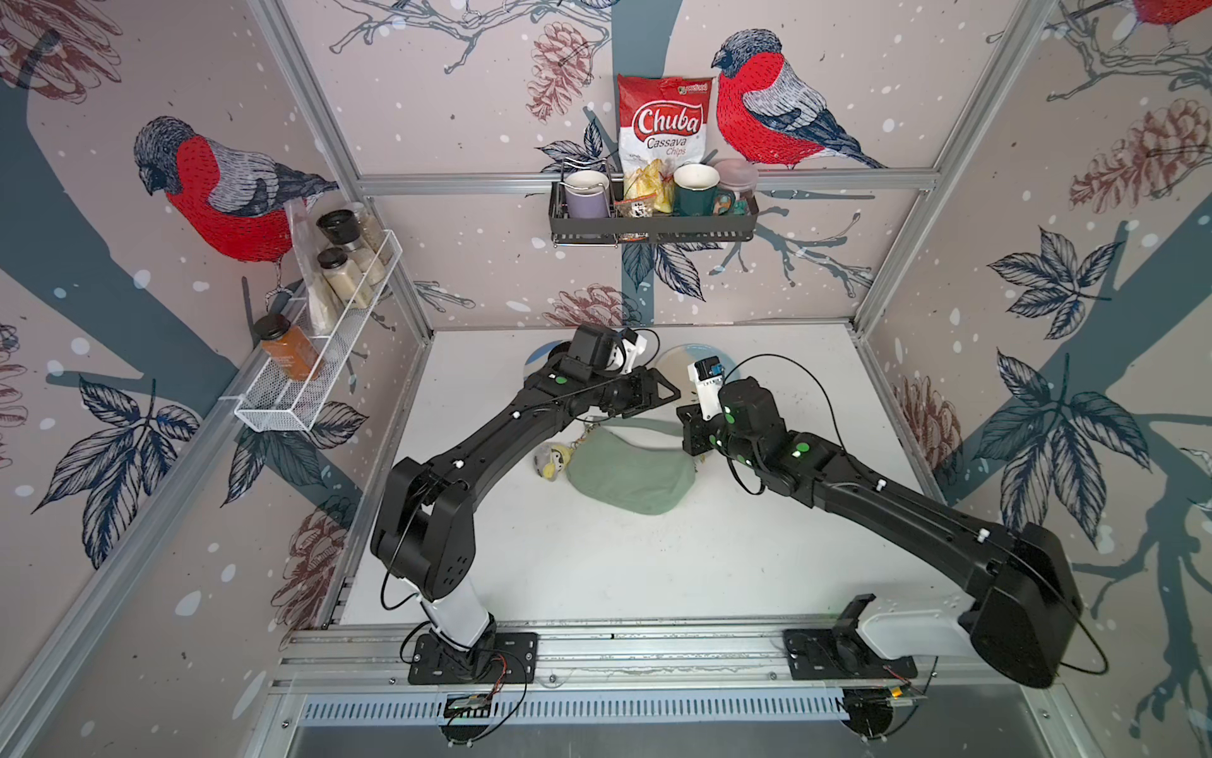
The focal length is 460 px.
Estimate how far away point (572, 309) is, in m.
1.25
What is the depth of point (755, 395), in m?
0.59
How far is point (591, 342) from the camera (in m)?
0.66
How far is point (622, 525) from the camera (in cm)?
88.8
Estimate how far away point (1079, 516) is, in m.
0.69
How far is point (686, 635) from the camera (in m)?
0.78
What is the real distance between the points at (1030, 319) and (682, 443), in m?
0.62
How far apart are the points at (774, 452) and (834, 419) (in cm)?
9.5
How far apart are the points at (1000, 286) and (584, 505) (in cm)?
86.5
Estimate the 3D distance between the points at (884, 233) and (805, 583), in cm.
81.6
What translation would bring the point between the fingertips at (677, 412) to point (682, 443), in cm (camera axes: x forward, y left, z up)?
-7.9, 0.1, -4.2
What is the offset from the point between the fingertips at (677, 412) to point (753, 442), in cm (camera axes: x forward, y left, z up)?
-20.9, -7.3, -1.8
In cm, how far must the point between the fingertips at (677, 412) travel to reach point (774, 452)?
22.4
